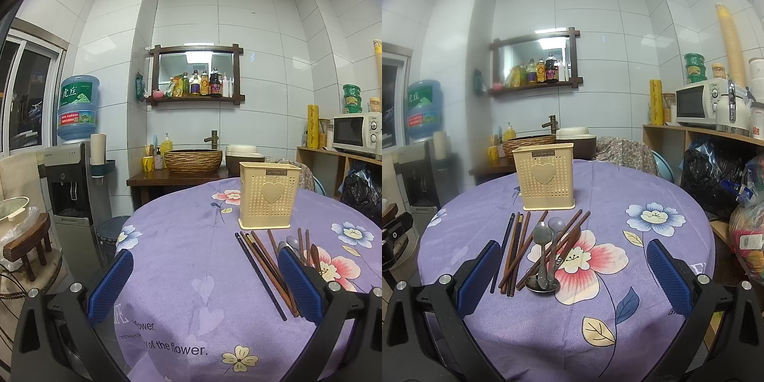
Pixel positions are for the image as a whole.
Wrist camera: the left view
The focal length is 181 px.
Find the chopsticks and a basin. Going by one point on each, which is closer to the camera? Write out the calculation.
Chopsticks: at (259, 267), depth: about 28.7 cm
Basin: at (193, 160), depth: about 99.9 cm
Depths: 28.7 < 99.9
Answer: chopsticks
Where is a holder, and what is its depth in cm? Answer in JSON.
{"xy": [268, 195], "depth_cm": 39.1}
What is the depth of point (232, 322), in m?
0.185
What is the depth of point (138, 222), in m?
0.445
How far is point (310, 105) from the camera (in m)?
1.104
